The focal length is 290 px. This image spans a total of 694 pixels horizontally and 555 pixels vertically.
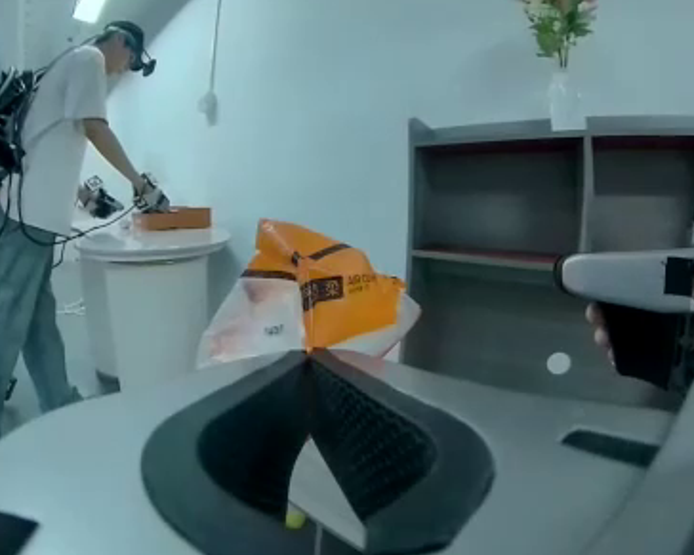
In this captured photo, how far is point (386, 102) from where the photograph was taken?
25.81 inches

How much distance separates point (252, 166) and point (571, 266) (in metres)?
1.044

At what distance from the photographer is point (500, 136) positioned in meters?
0.438

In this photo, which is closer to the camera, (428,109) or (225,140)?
(428,109)

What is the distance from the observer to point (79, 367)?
1195mm

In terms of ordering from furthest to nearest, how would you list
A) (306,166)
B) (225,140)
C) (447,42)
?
1. (225,140)
2. (306,166)
3. (447,42)

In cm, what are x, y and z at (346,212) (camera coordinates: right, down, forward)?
(-0.1, -18.2, 80.3)

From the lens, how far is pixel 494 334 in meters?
0.634

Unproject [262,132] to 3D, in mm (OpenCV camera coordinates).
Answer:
(-307, -523, 924)

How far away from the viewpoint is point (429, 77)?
57.9 centimetres

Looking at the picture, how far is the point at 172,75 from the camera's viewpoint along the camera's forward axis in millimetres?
1264

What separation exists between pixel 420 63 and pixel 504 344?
2.263 ft

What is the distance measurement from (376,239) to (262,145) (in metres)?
0.564

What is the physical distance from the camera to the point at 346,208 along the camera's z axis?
0.800m

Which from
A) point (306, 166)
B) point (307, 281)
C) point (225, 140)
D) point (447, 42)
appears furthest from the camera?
point (225, 140)

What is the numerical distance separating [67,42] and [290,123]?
10.344ft

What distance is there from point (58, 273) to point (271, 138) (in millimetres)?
2924

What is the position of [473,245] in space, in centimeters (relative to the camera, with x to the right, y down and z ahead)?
(28.1, -6.3, 62.2)

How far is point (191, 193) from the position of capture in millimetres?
1282

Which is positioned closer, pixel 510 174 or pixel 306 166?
pixel 510 174

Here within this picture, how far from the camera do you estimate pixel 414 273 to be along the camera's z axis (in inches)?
23.94

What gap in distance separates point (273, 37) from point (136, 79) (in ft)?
6.234

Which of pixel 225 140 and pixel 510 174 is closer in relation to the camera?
pixel 510 174
